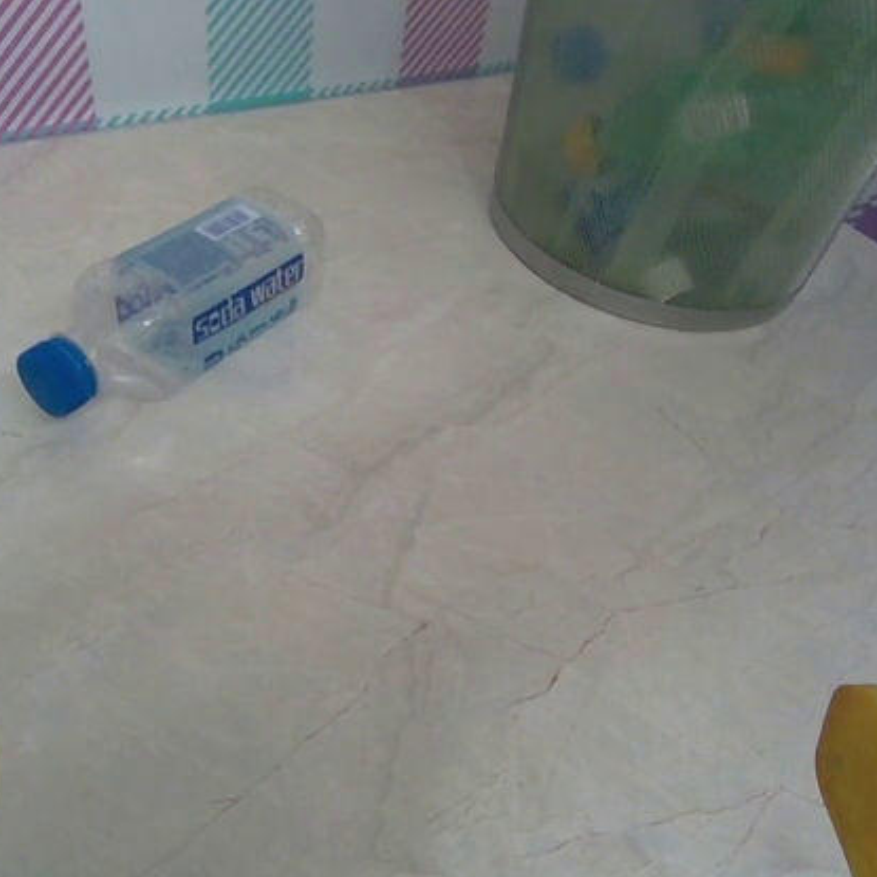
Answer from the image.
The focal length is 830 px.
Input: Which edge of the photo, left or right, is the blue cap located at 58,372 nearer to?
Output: Left
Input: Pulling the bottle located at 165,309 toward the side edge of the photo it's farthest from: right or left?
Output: Right
